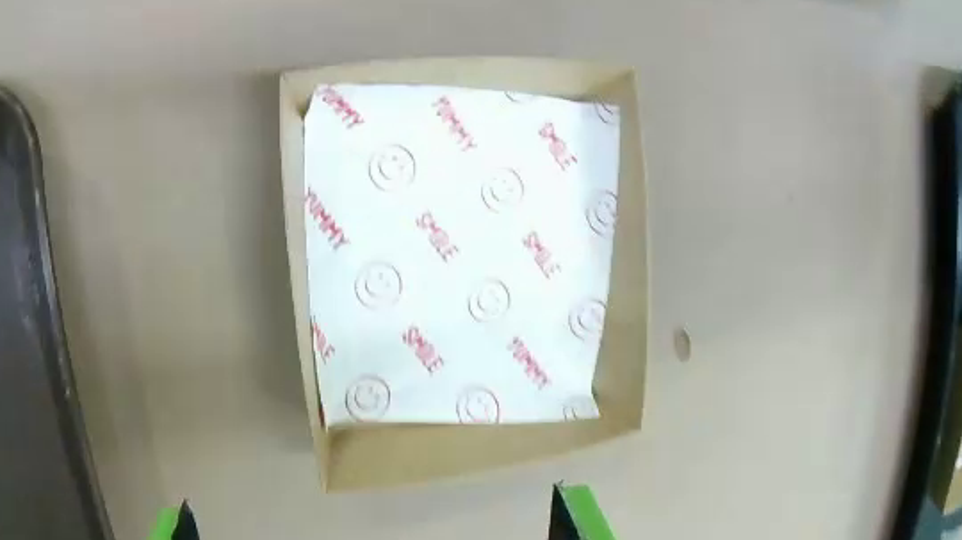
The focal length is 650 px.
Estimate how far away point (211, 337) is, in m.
0.23
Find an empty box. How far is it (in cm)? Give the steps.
Pixel: (462, 268)
Edges: (453, 59), (488, 469)
Size in the image = √((488 - 453)² + (469 - 59)²) = 411 px
Real size ≈ 14.9 cm
Depth = focal length · real size / size in the image = 650 · 14.9 / 411 = 23.6 cm
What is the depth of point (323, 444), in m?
0.23
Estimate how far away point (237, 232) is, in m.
0.23
